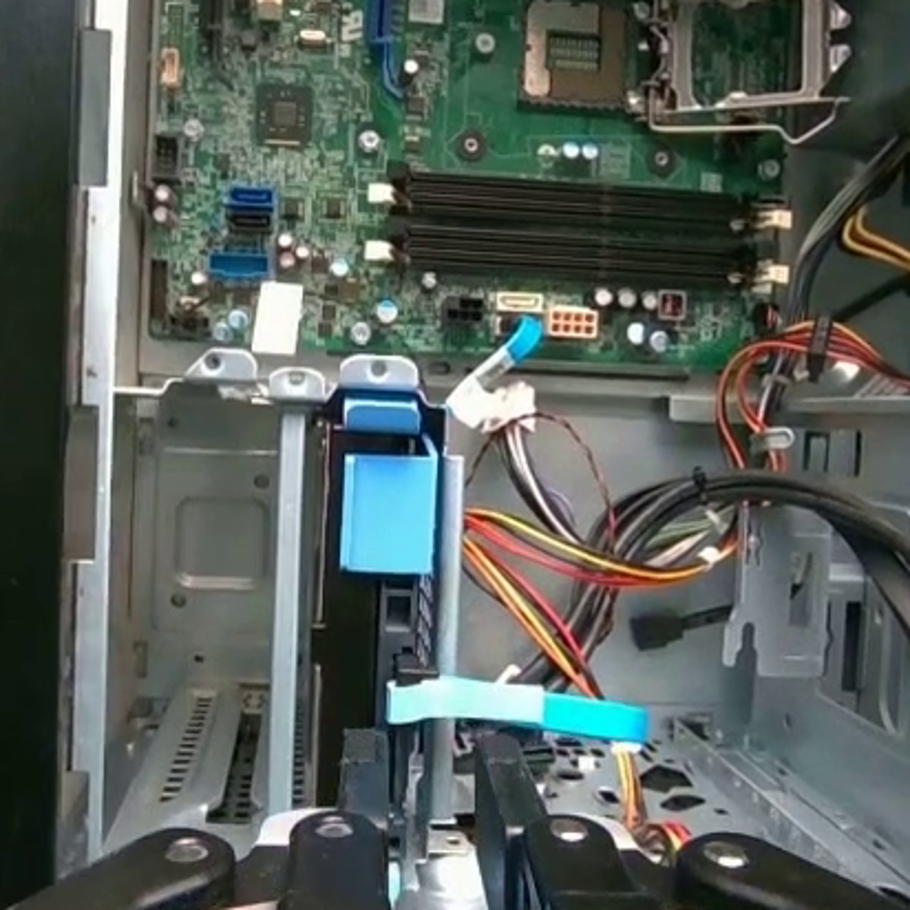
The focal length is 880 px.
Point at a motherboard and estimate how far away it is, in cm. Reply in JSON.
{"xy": [411, 89], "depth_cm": 32.9}
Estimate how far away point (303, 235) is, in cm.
32.7
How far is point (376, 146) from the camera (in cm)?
32.8
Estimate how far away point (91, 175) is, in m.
0.175
